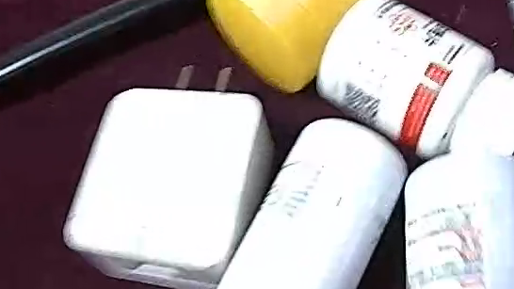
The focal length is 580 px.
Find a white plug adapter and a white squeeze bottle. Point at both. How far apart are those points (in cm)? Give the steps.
White plug adapter: pixel (170, 185), depth ≈ 15.0 cm
White squeeze bottle: pixel (293, 270), depth ≈ 12.6 cm
Difference across the image ≈ 3.5 cm
Depth difference = 15.0 − 12.6 = 2.4 cm
Distance = √(difference across the image² + depth difference²) = √(3.5² + 2.4²) = 4.2 cm
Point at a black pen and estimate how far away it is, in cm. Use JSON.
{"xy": [76, 44], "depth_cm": 19.9}
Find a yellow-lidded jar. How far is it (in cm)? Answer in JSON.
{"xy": [288, 7], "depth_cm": 15.6}
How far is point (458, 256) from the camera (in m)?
0.12
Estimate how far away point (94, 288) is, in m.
0.17
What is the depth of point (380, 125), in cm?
15.2
